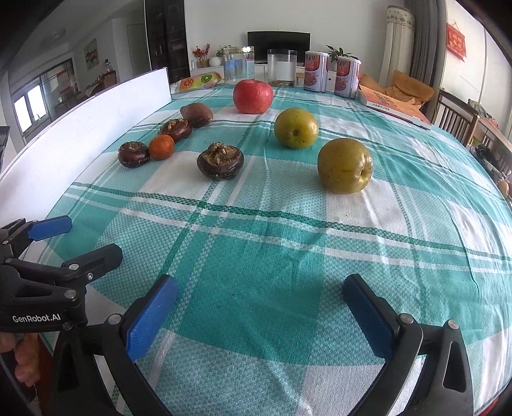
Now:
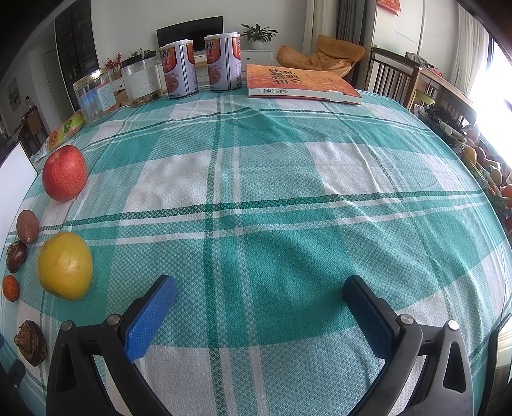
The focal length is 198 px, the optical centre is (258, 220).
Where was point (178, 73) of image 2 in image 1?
[318, 74]
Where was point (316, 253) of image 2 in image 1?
[419, 169]
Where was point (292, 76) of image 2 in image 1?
[389, 100]
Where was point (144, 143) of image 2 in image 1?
[309, 107]
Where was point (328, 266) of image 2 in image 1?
[425, 174]
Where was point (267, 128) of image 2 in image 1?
[384, 124]
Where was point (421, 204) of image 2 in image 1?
[461, 179]
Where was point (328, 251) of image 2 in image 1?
[423, 171]
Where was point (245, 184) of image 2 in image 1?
[384, 140]
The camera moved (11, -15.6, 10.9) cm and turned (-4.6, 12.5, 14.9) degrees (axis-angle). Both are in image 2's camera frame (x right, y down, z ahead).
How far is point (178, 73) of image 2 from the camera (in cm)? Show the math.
In image 1: (318, 74)
Lens distortion: too large to triangulate
Depth ≈ 26.1 cm
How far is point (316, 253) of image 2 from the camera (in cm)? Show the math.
In image 1: (419, 169)
Lens distortion: too large to triangulate
Depth ≈ 12.0 cm
